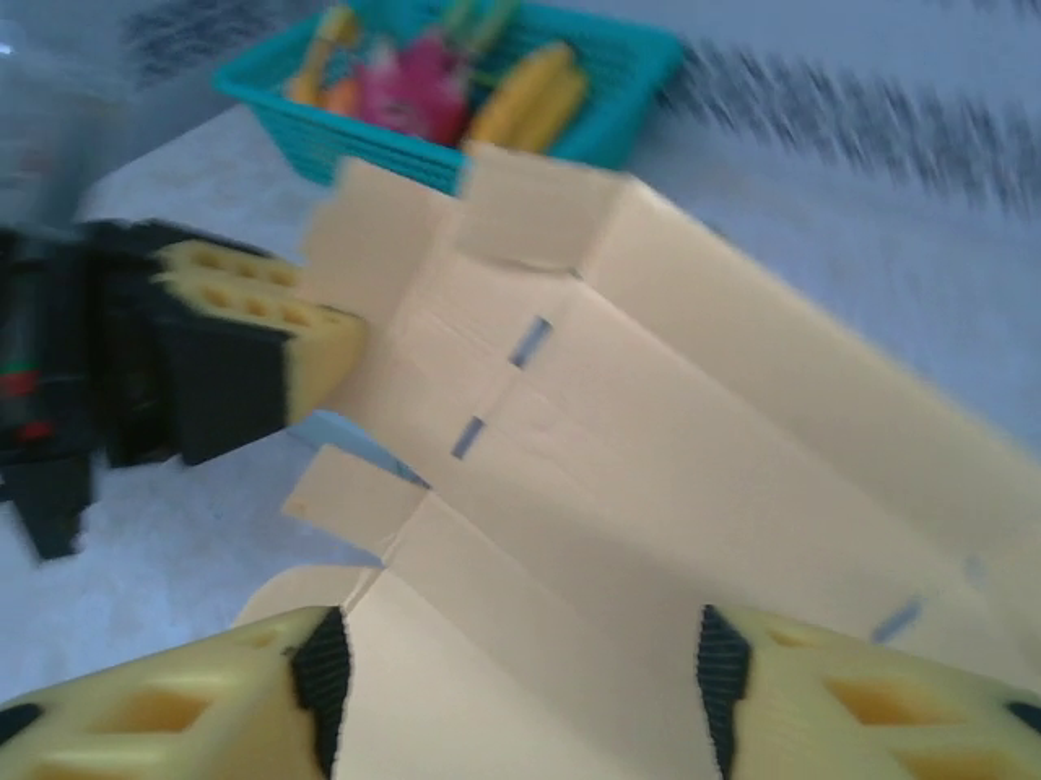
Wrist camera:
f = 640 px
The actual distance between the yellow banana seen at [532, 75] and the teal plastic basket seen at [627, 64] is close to 3.6 inches.
